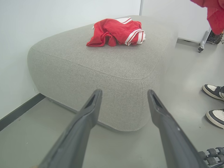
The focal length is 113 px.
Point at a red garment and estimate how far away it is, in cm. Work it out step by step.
Location: (116, 31)
Endpoints: (93, 33), (144, 31)
Size in the image = √((144 - 93)² + (33 - 31)²) = 51 px
Real size ≈ 18.2 cm
Depth = focal length × real size / size in the image = 113 × 18.2 / 51 = 40.3 cm
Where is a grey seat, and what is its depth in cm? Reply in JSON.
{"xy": [104, 62], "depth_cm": 36.3}
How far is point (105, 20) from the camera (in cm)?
39.0
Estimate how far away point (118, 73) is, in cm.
34.3
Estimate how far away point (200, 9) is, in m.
1.342
